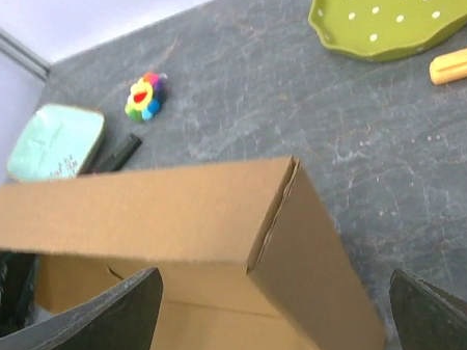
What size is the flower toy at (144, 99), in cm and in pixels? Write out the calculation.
Physical size ~ 7.0 cm
Endpoints: (139, 121), (152, 73)
Apparent size = sqrt((152 - 139)**2 + (121 - 73)**2) = 50 px
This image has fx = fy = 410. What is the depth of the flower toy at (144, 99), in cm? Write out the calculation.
Distance from the camera = focal length * physical size / apparent size = 410 * 7.0 / 50 = 57.4 cm
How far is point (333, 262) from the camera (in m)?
0.22
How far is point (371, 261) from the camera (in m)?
0.33
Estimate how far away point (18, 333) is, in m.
0.09
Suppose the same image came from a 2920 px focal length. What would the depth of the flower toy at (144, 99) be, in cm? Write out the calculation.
Distance from the camera = focal length * physical size / apparent size = 2920 * 7.0 / 50 = 408.8 cm
